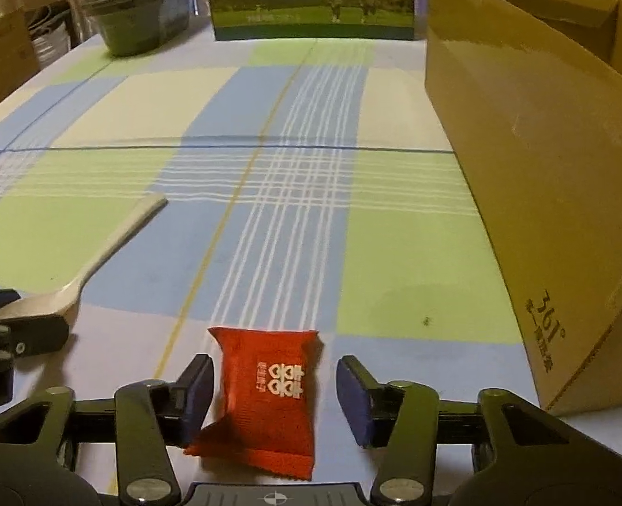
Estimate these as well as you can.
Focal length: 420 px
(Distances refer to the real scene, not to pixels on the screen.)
1. What's the length of the vector from the point at (526, 268) to the point at (286, 140)?
about 21.3 cm
2. Depth to the point at (109, 459), please.
about 14.2 cm
3. please estimate depth for the point at (245, 191)
about 28.6 cm
4. Is the point at (59, 36) or the point at (286, 140) the nearer one?
the point at (286, 140)
5. From where this photo was taken, how far away is the point at (526, 268)?
about 18.6 cm
